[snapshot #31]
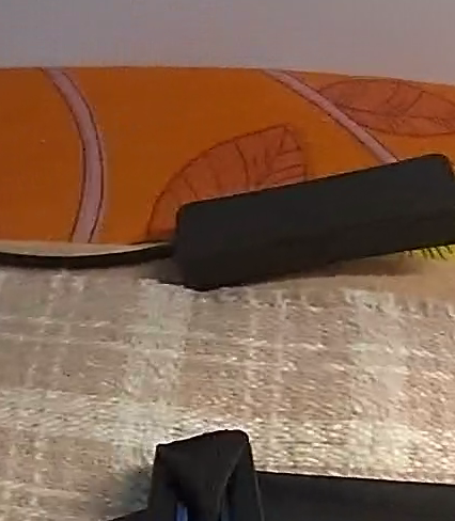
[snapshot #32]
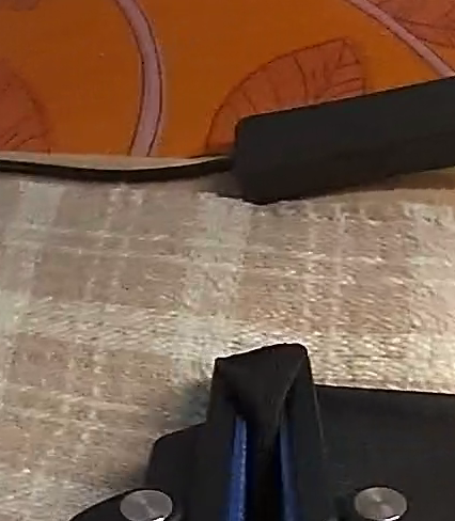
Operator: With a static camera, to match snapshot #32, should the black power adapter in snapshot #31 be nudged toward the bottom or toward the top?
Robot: Toward the top.
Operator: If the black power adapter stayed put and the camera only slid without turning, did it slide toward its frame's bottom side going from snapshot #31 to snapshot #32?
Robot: Yes.
